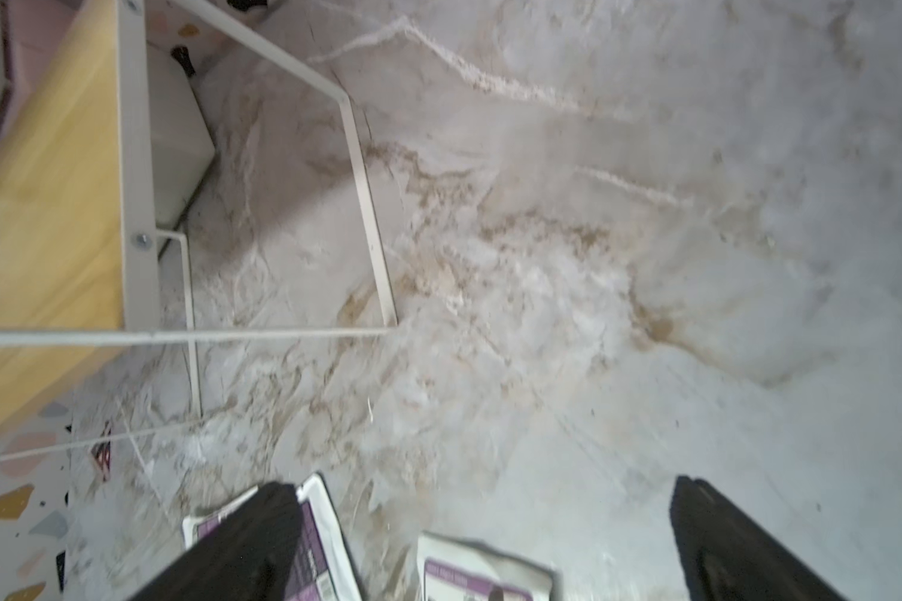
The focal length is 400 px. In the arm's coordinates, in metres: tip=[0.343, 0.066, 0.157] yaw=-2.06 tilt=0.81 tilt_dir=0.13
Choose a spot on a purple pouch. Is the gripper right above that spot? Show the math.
Purple pouch: pixel (481, 592)
Where the gripper would land: (626, 415)
Error right in the picture ≈ -0.089 m
Error up in the picture ≈ -0.104 m
Picture right, in the arm's axes = (cos(yaw), sin(yaw)) = (cos(-2.06), sin(-2.06)) = (-0.470, -0.883)
Picture up, in the arm's axes = (-sin(yaw), cos(yaw)) = (0.883, -0.470)
Move = error right · picture right + error up · picture up = -0.089 · (-0.470, -0.883) + (-0.104) · (0.883, -0.470) = (-0.050, 0.127) m
Target = tip + move = (0.343, 0.066) + (-0.050, 0.127) = (0.293, 0.193) m
Distance to move = √((-0.050)² + 0.127²) = 0.136 m
Lined up (within 0.02 m)? 0.136 ≥ 0.02, so no
